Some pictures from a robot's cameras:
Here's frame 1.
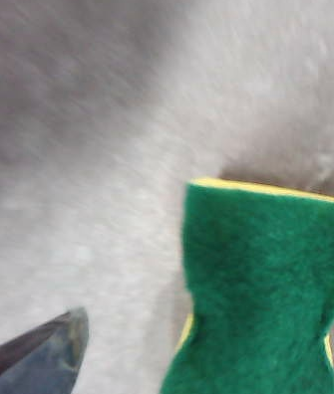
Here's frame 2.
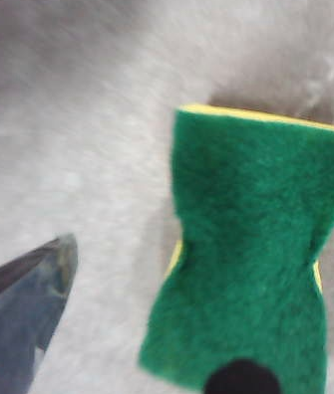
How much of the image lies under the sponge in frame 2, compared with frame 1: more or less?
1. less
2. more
2.
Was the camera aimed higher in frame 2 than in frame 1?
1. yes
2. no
2.
